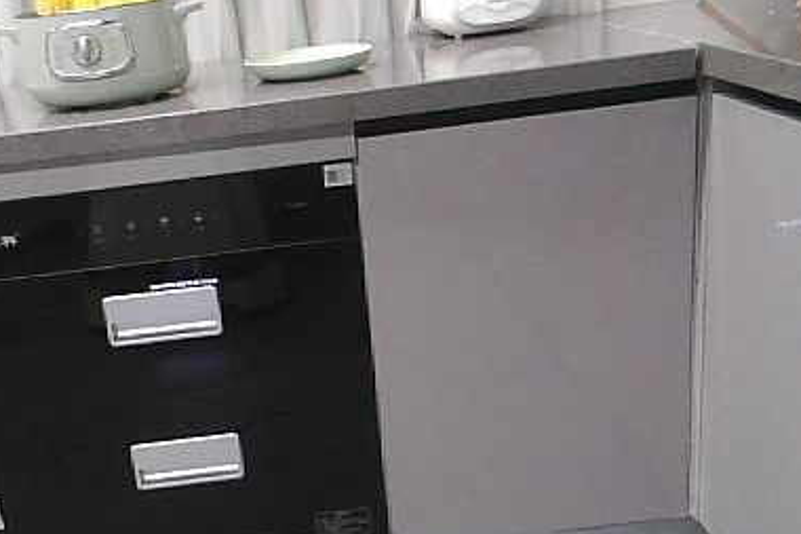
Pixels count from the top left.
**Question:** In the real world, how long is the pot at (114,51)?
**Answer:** close to 0.24 meters

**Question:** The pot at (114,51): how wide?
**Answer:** Probably around 0.13 meters.

